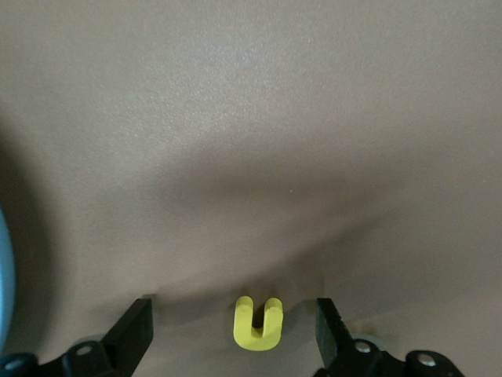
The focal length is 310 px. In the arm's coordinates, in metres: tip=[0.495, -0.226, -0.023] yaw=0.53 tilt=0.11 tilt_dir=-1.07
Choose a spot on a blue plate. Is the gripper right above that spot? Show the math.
Blue plate: pixel (8, 275)
Going straight down, the gripper lands at: (234, 307)
Offset right in the picture ≈ -0.085 m
Offset up in the picture ≈ 0.039 m
Picture right, in the arm's axes = (cos(yaw), sin(yaw)) = (cos(0.53), sin(0.53)) = (0.863, 0.506)
Picture up, in the arm's axes = (-sin(yaw), cos(yaw)) = (-0.506, 0.863)
Move = offset right * picture right + offset up * picture up = -0.085 * (0.863, 0.506) + 0.039 * (-0.506, 0.863) = (-0.093, -0.009) m
New position = tip + move = (0.495, -0.226) + (-0.093, -0.009) = (0.402, -0.235) m
Length of the move = sqrt((-0.093)^2 + (-0.009)^2) = 0.093 m
Lined up (within 0.02 m)? 0.093 >= 0.02, so no
